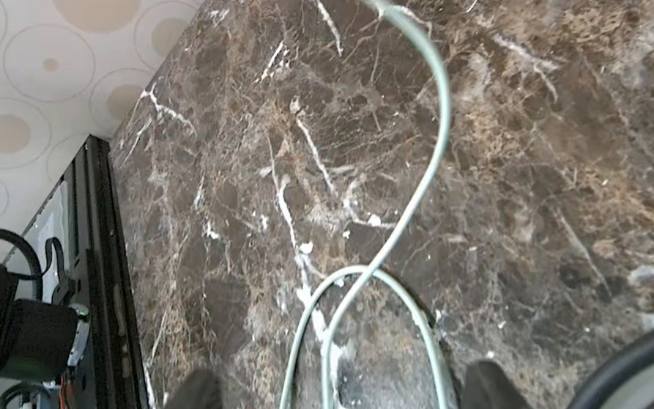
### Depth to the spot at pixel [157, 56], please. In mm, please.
Looks like 697 mm.

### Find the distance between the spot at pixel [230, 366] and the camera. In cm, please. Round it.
Looks like 36 cm.

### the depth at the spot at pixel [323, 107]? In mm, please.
Close to 378 mm.

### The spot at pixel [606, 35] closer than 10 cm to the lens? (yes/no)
No.

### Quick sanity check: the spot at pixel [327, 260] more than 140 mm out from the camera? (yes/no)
Yes.

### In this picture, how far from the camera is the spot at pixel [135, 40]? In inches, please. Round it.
Roughly 26 in.

